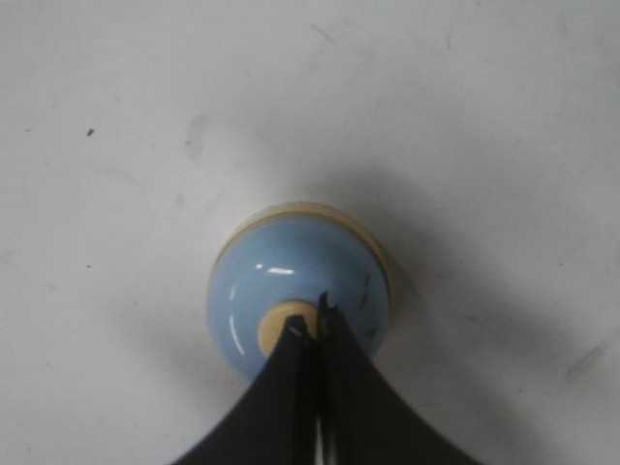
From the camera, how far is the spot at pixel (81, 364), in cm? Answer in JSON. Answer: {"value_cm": 18}
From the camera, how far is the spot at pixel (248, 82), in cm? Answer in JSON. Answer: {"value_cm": 16}
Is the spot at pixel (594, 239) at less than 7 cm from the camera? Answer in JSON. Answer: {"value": false}
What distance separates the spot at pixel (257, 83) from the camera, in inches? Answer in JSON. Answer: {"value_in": 6}
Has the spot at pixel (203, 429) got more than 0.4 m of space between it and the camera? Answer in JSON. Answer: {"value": false}
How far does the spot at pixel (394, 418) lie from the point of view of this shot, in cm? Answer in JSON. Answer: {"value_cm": 7}
